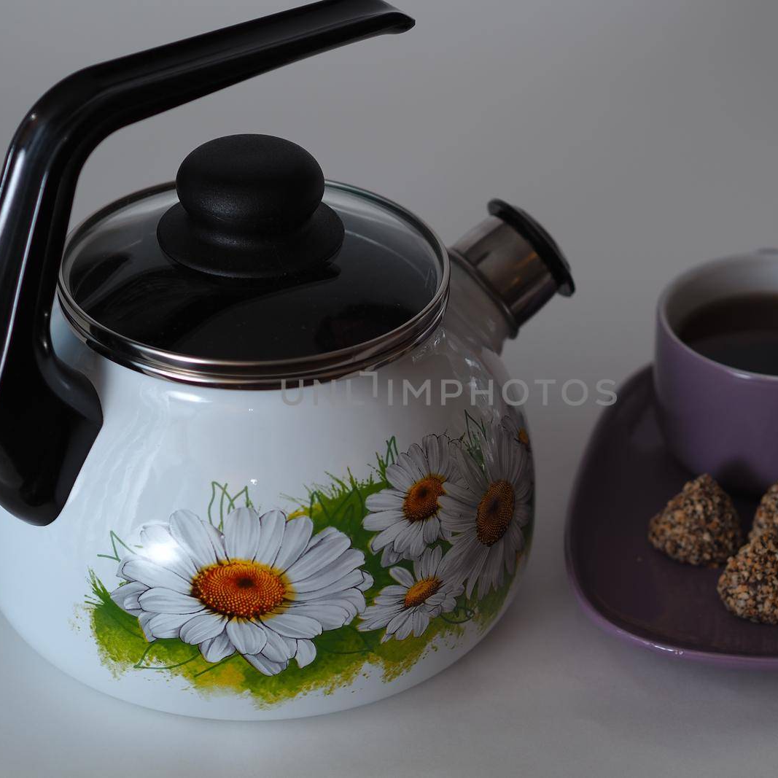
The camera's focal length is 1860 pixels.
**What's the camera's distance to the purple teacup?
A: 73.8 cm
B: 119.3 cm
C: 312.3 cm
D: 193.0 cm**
A

